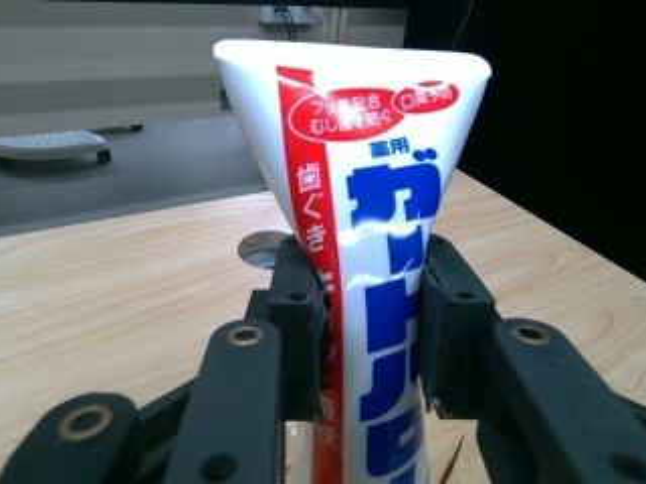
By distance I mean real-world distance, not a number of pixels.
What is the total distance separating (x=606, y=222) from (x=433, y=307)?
49.05 inches

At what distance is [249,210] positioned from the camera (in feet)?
1.21

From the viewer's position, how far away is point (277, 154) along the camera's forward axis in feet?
0.28

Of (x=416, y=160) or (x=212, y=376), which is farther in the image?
(x=416, y=160)

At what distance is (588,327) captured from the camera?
287mm

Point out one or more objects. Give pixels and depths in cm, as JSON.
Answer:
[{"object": "toothpaste tube", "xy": [362, 182], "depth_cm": 8.2}]

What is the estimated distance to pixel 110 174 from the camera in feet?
5.38

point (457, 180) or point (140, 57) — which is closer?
point (457, 180)

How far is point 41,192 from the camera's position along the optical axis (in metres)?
1.49

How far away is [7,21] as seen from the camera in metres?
0.99

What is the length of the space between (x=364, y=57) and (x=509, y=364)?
59mm

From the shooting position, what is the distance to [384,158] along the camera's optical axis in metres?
0.08

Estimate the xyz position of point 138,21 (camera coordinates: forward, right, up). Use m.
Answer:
(1.121, -0.479, 0.573)

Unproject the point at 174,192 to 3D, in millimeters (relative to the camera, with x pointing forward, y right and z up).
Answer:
(1574, -536, 179)

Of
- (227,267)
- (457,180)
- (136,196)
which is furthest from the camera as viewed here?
(136,196)

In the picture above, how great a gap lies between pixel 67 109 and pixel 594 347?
1293mm

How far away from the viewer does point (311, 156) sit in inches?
3.22

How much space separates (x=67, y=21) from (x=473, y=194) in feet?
3.60
